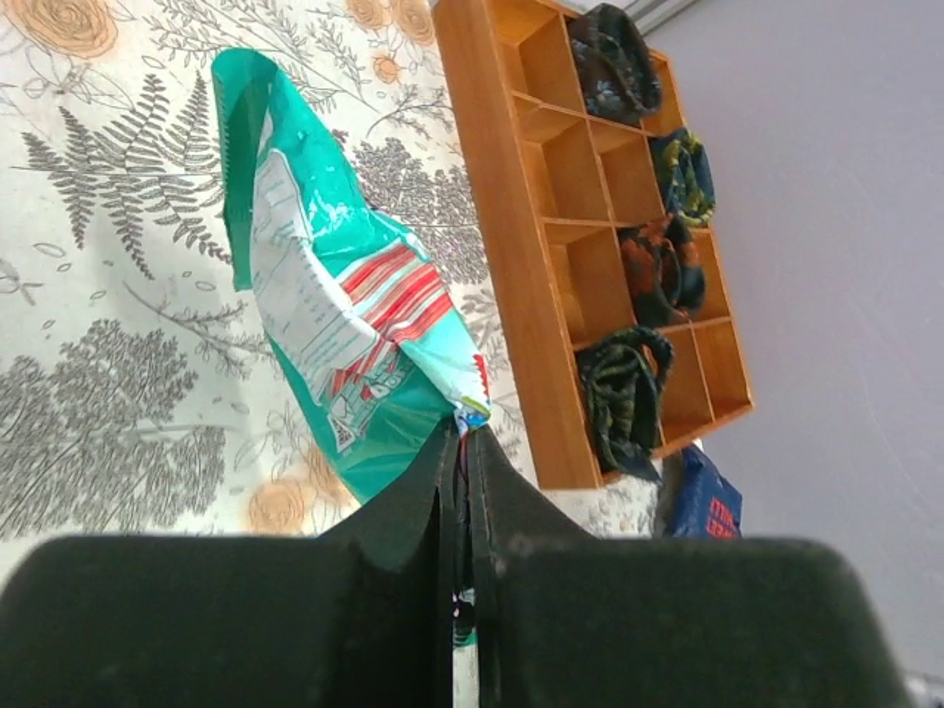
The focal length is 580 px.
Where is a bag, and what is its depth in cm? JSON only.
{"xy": [378, 357], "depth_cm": 13.8}
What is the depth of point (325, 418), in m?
0.16
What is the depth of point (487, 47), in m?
0.37
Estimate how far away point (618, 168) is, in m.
0.50
